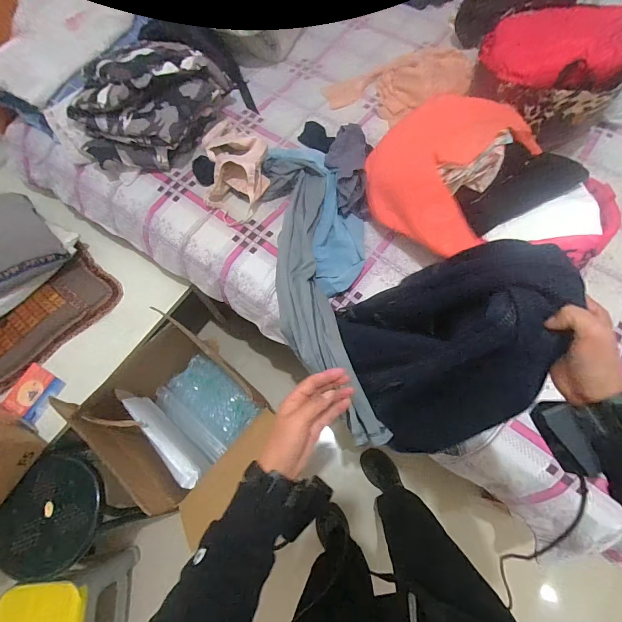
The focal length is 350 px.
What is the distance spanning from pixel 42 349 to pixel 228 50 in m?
1.10

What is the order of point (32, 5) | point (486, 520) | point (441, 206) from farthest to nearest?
point (486, 520)
point (32, 5)
point (441, 206)

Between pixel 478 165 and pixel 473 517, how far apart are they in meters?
1.22

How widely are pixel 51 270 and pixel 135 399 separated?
467 mm

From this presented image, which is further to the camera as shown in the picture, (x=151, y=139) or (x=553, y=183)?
(x=151, y=139)

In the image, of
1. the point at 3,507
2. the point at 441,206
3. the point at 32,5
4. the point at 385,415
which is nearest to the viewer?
the point at 385,415

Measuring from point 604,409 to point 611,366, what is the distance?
0.04 m

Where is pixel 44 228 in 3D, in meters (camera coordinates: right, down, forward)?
(-0.811, -0.249, 1.058)

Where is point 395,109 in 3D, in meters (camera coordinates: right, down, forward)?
(0.260, -0.619, 1.066)

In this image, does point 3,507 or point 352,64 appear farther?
point 352,64

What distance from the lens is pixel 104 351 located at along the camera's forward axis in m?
1.08

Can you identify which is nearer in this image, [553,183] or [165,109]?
[553,183]

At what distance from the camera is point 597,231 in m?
0.71

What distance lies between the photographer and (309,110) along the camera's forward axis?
1.10 meters

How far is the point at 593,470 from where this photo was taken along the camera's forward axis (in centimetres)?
31.7

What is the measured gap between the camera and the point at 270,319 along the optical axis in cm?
92.7

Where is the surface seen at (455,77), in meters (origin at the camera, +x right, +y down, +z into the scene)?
(0.462, -0.748, 1.112)

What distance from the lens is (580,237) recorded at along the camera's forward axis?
69.0 centimetres

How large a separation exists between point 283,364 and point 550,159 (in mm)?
1120

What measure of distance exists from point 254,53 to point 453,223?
942 millimetres

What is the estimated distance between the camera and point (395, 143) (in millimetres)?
825

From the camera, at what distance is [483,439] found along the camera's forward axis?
74.7 cm

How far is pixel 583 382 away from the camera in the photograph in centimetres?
32.7
